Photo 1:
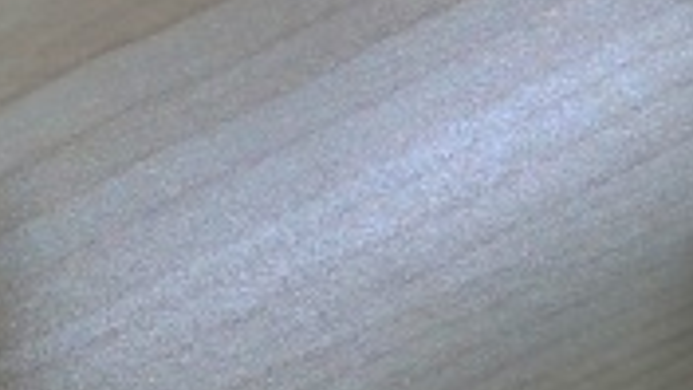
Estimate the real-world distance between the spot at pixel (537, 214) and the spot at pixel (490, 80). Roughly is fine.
Best guess: 2 cm.
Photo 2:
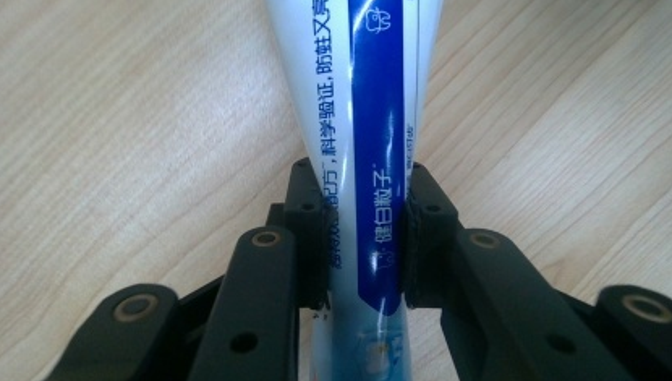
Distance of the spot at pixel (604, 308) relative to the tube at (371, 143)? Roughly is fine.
About 5 cm.
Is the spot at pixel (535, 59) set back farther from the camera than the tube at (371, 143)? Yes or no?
yes
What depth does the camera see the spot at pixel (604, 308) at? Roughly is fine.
Roughly 6 cm from the viewpoint.
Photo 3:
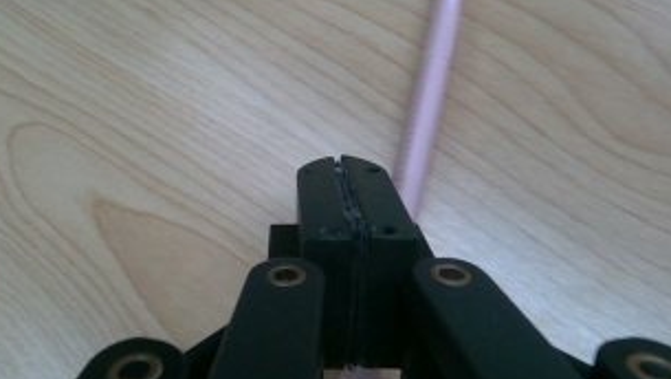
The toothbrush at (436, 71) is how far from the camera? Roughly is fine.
I'd say 14 cm.
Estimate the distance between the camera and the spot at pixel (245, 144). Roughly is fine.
Approximately 13 cm.
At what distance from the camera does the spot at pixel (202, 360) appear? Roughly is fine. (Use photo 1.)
It's roughly 10 cm from the lens.
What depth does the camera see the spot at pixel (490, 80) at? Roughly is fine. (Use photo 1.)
The spot at pixel (490, 80) sits about 11 cm away.
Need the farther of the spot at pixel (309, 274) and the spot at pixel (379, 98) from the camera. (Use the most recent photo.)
Looks like the spot at pixel (379, 98).
